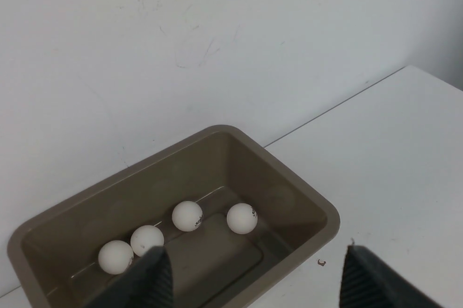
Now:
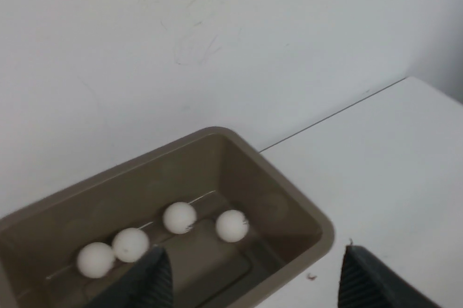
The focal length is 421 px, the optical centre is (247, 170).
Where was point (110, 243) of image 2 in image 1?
[128, 241]
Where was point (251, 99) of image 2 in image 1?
[253, 96]
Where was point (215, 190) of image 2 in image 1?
[224, 186]
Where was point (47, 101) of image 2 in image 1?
[62, 111]
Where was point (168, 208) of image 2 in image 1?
[176, 207]
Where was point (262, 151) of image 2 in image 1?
[267, 146]
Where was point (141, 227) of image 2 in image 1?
[156, 225]
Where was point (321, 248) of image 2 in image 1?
[326, 235]
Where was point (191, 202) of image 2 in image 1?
[201, 199]
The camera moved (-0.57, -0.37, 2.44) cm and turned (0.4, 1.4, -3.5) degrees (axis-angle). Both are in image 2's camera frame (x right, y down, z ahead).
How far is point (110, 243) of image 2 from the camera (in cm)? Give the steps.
Match in image 1: (128, 241)
Lens distortion: small
With the camera's turn undone = (128, 241) rotated by (-0.4, -1.4, 3.5) degrees = (112, 237)
Parallax in y = 237 - 243 = -6 px, too small to triangulate
Depth ~ 51.5 cm
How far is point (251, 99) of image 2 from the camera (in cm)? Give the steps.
Match in image 1: (253, 96)
Lens distortion: small
With the camera's turn undone = (253, 96) rotated by (-0.4, -1.4, 3.5) degrees = (247, 99)
Parallax in x = 247 - 251 = -4 px, too small to triangulate
Depth ~ 57.2 cm
